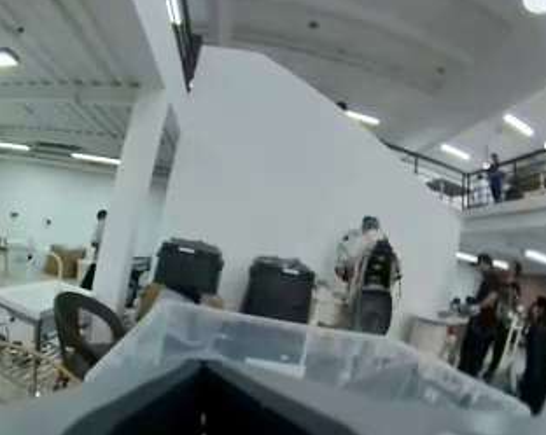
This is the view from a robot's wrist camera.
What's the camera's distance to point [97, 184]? ~439 cm.
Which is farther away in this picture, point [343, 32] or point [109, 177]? Point [343, 32].
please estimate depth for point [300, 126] ~333 cm.
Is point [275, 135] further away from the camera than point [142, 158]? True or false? True.
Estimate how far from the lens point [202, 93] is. ~312 cm.
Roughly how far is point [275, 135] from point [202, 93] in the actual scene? ~108 cm.
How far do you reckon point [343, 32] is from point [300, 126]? ~402 cm.
